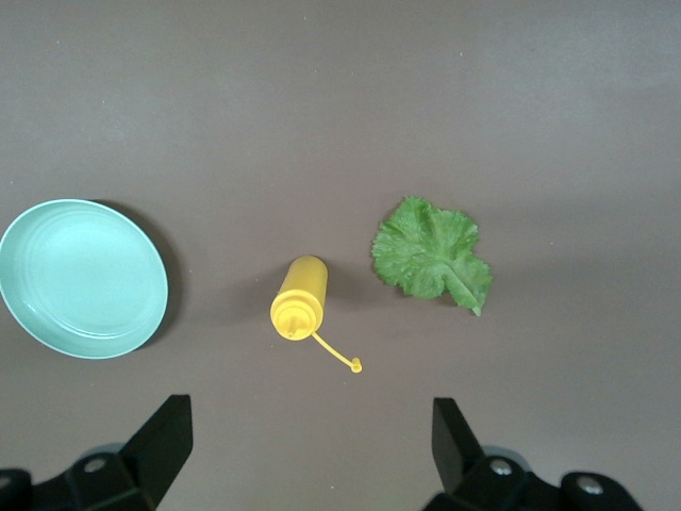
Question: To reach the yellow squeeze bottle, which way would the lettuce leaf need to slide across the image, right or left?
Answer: left

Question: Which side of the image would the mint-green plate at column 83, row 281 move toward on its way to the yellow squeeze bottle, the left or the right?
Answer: right

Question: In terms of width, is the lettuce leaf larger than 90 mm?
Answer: yep

